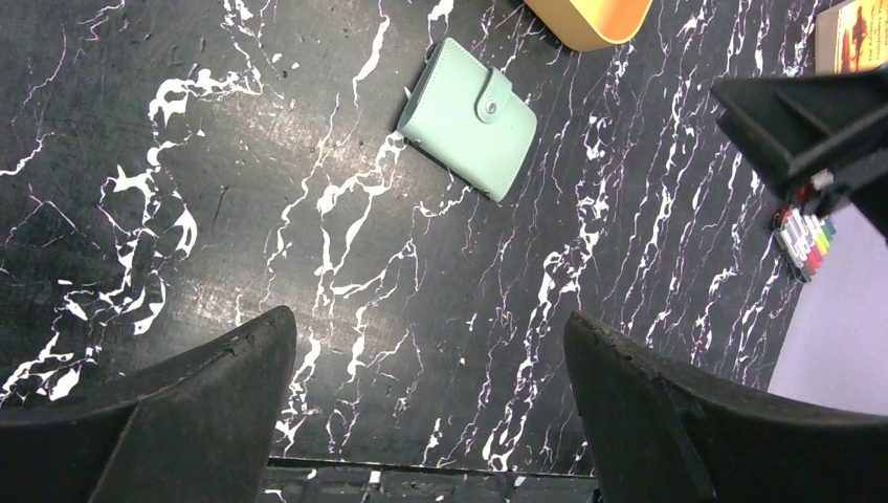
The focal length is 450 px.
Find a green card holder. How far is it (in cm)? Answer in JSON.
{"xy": [467, 121], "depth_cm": 33.2}
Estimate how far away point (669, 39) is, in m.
0.449
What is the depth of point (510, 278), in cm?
39.9
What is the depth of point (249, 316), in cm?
29.4
